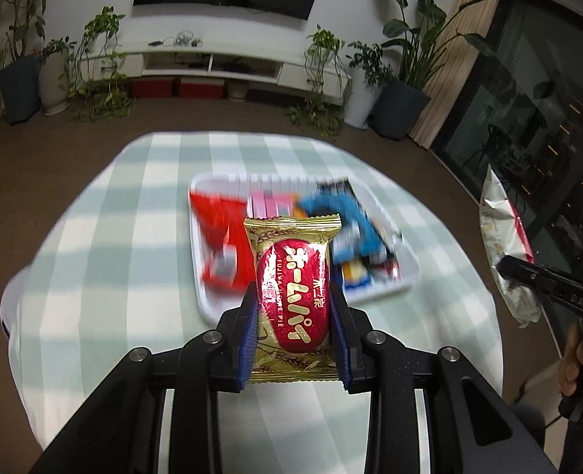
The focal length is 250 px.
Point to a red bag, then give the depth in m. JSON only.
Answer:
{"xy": [224, 242], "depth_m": 0.262}

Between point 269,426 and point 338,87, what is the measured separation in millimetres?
2302

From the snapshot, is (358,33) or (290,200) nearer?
(290,200)

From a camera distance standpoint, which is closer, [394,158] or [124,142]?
[124,142]

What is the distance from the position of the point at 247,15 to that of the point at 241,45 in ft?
0.95

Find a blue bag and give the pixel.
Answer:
(345, 217)

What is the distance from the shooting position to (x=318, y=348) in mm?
99

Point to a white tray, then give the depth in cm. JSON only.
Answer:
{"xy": [406, 258], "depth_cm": 36.3}

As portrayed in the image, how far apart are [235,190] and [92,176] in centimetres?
116.1

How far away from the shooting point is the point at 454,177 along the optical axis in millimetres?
2332

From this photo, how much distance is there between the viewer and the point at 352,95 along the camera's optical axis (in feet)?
6.49

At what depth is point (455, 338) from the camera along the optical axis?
1.034ft

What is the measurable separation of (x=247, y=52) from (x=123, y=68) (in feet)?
3.33

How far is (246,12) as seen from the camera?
139.8 centimetres

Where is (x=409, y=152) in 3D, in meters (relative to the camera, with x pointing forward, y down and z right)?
(2.283, -0.863, 1.224)

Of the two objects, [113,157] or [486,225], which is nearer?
[486,225]

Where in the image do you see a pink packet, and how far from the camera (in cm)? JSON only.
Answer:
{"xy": [264, 208], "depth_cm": 29.3}

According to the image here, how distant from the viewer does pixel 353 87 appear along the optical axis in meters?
1.93

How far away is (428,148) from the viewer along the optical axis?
8.486 feet

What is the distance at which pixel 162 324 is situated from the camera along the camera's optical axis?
22.9 cm

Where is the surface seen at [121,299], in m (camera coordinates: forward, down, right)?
(0.229, 0.072, -0.190)

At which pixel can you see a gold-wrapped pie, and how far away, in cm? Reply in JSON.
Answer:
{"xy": [292, 290], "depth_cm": 10.7}
